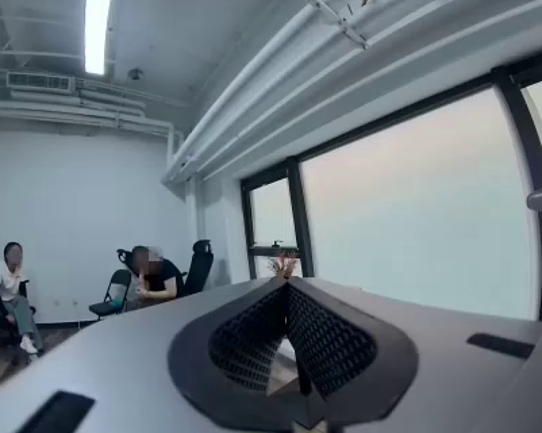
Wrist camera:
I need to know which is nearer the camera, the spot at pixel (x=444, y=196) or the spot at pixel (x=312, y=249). the spot at pixel (x=444, y=196)
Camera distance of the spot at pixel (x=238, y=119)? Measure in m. approximately 1.42 m
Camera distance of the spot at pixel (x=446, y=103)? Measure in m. approximately 0.85 m
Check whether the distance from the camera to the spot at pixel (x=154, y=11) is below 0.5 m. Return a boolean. false
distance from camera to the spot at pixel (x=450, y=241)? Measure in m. approximately 1.00 m
